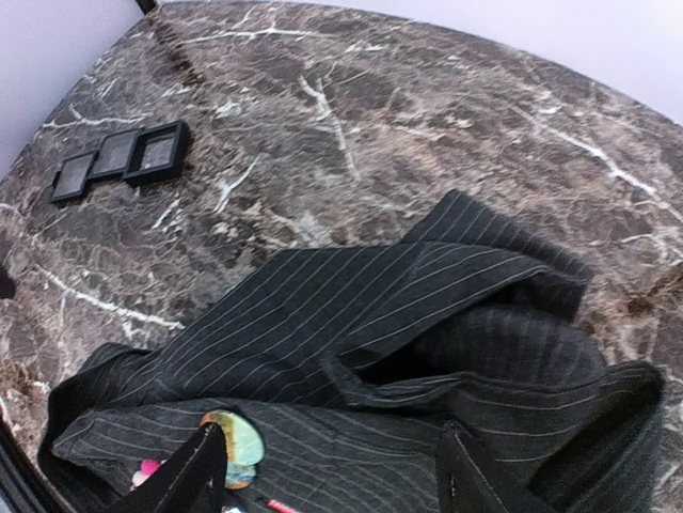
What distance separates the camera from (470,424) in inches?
6.34

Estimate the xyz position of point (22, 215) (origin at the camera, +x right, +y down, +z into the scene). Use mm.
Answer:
(-446, -60, 394)

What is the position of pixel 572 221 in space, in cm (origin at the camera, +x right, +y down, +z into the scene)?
(21.4, -3.2, 27.6)

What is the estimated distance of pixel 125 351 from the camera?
0.27 meters

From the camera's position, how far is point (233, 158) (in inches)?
14.03

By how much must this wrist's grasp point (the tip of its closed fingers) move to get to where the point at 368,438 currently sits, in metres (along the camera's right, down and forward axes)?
(0.018, 0.040, 0.076)

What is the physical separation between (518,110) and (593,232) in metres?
0.15

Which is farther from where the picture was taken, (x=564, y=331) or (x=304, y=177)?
(x=304, y=177)

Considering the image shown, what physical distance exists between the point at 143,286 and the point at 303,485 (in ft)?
0.76

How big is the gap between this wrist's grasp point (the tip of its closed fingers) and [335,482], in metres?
0.12

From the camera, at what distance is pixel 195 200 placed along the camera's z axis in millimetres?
343

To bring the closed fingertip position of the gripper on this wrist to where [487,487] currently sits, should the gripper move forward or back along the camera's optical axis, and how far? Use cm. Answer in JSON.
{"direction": "back", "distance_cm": 3.3}

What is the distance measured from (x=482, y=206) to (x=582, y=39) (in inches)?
10.58

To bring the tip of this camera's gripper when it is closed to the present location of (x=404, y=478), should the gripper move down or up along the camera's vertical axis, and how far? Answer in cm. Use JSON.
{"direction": "down", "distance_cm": 6.6}

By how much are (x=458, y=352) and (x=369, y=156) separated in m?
0.20

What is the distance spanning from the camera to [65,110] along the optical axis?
475 millimetres

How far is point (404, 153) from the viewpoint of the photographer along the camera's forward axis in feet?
1.07

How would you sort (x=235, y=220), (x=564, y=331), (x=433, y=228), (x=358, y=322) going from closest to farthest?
(x=564, y=331) < (x=358, y=322) < (x=433, y=228) < (x=235, y=220)

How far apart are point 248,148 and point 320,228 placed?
0.13m

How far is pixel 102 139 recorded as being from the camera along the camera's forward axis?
16.38 inches

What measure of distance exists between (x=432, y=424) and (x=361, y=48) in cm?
41.1

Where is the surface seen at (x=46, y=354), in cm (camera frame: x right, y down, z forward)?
(-31.0, 10.5, 30.4)

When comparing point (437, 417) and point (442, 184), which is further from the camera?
point (442, 184)

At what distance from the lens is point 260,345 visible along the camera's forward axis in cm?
25.6

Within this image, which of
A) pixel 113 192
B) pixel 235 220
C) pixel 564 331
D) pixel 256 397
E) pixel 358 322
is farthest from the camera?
pixel 113 192

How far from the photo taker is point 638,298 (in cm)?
23.9

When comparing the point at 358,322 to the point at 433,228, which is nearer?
the point at 358,322
